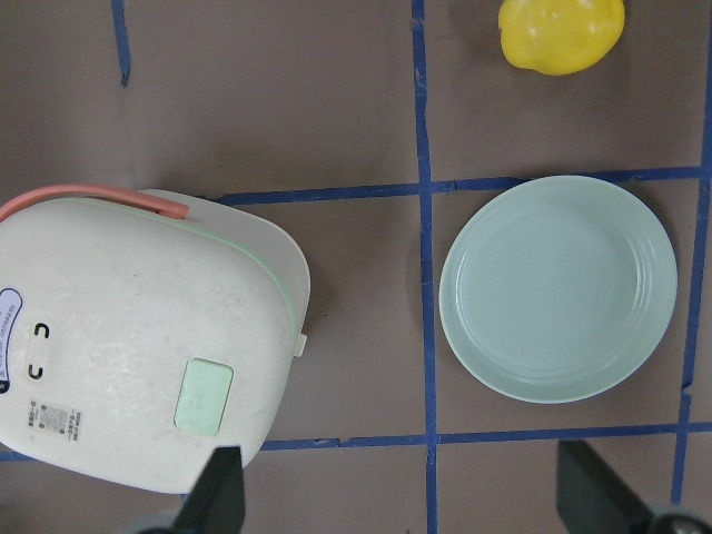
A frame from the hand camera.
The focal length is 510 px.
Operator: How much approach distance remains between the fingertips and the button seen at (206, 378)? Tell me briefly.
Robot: Roughly 0.126 meters ahead of the tips.
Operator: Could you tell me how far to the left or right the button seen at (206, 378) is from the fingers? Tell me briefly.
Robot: Roughly 0.097 meters left for the button seen at (206, 378).
